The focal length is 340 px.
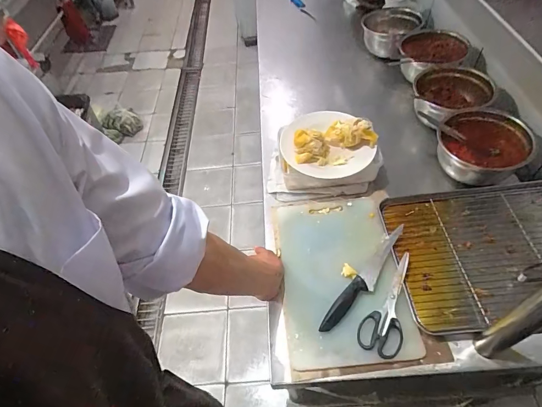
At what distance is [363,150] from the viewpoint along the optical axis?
0.79 meters

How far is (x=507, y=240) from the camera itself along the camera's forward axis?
690 millimetres

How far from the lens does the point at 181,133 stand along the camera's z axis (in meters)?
2.60

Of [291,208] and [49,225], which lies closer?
[49,225]

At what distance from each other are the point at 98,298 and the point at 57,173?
0.10 m

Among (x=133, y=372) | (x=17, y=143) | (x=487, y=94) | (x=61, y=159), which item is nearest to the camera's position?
(x=17, y=143)

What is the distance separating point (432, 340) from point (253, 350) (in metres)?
0.98

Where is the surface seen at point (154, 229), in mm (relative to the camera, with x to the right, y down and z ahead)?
(-119, 26, 345)

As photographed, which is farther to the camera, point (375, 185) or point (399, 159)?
point (399, 159)

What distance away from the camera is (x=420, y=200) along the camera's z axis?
768mm

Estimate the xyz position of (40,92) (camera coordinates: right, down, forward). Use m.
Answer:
(-0.165, -0.080, 0.241)

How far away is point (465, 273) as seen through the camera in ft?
2.17

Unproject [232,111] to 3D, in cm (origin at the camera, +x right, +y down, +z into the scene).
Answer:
(-28.6, -67.5, 248.5)

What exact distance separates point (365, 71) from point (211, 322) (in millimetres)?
1196

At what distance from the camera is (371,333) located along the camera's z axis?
1.946 feet

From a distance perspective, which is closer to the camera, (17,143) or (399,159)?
(17,143)

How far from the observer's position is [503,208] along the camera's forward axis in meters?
0.73

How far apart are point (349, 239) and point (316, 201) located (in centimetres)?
12.9

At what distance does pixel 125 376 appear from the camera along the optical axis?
0.29 meters

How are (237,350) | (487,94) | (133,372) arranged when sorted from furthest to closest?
1. (237,350)
2. (487,94)
3. (133,372)

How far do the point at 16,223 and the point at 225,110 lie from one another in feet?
8.00

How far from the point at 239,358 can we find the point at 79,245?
1313 mm

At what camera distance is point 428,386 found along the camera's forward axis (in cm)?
81.1
